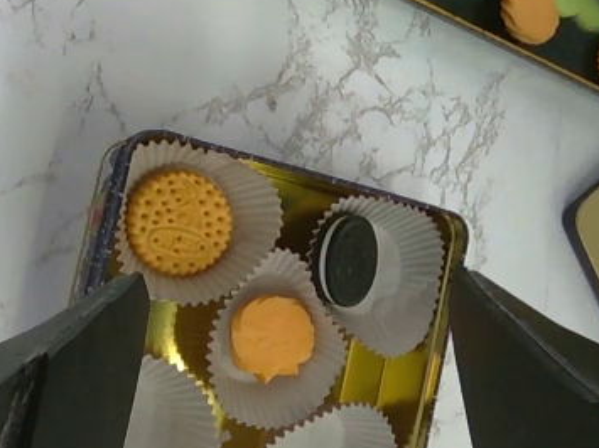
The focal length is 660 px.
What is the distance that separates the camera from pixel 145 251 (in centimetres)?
29.3

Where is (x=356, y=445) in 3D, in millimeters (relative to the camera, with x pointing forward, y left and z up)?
(335, -29, -112)

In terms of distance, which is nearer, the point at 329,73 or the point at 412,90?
the point at 329,73

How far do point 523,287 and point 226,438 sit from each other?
0.212m

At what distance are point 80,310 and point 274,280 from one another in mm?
196

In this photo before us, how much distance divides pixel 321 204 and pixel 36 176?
5.12 inches

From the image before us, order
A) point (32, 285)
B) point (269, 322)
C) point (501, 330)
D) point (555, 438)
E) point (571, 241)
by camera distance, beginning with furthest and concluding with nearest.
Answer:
point (571, 241) > point (269, 322) > point (32, 285) > point (501, 330) > point (555, 438)

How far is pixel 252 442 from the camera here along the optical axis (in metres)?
0.311

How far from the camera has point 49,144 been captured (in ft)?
0.952

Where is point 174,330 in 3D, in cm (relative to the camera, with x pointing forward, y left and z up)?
(29.9, 5.6, -4.8)

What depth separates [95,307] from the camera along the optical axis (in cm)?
11.9

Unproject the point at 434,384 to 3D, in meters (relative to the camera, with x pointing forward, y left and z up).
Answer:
(0.323, -0.066, -0.078)

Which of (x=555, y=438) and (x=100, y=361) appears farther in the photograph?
(x=100, y=361)

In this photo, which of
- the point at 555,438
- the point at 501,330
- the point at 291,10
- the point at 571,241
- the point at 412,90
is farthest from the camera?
the point at 571,241

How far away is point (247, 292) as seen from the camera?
311 millimetres

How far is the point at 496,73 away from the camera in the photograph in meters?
0.400

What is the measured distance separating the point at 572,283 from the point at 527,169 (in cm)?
8.5

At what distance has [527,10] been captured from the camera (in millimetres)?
382

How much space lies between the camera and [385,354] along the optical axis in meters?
0.329

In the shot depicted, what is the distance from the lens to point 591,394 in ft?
0.263

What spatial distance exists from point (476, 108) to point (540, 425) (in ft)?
1.065

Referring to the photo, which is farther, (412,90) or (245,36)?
(412,90)

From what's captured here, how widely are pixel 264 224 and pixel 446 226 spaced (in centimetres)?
9.2
